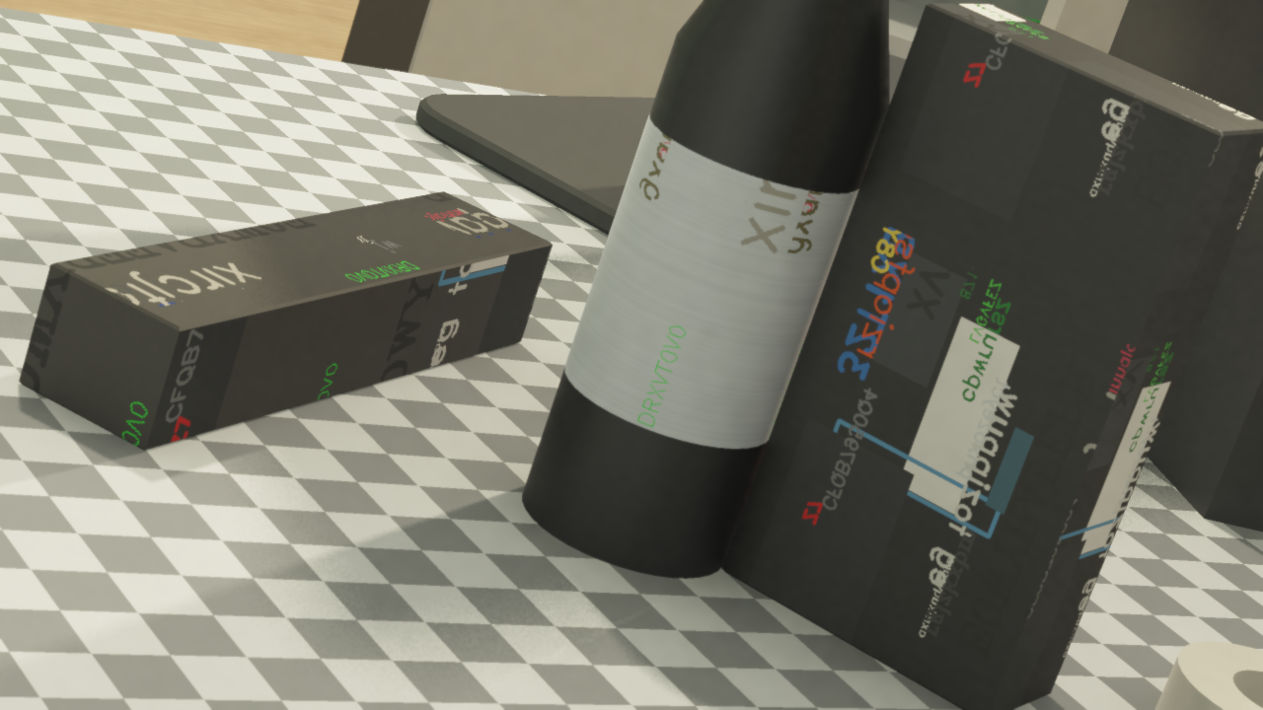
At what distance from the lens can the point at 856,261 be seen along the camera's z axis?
2.545 ft

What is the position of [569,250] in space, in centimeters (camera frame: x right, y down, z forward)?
(-2.2, -3.8, 105.2)

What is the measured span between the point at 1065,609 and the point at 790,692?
84 mm

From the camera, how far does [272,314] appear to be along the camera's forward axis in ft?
2.577

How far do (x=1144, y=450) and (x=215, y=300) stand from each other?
251 mm

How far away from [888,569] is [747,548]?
0.145 ft

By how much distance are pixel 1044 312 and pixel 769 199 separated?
77mm

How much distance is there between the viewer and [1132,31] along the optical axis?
112.7 cm

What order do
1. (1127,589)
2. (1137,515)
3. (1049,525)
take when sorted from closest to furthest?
(1049,525) → (1127,589) → (1137,515)

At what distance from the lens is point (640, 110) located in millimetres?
1246

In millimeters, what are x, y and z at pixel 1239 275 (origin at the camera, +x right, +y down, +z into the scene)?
(211, -28, 1008)

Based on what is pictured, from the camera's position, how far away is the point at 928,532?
0.771 metres

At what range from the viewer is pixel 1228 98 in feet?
3.421

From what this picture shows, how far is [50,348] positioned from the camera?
0.766m

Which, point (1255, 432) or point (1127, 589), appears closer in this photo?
point (1127, 589)

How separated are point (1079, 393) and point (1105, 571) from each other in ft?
0.595

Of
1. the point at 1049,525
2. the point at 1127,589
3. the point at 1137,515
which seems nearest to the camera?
the point at 1049,525

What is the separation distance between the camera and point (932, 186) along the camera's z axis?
761 millimetres

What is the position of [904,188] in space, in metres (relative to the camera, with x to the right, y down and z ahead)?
(0.072, -0.044, 0.766)

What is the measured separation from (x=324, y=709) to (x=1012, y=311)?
0.215 meters

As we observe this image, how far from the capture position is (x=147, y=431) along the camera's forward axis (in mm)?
756

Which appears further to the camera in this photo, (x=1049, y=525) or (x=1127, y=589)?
(x=1127, y=589)

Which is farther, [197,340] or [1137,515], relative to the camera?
[1137,515]
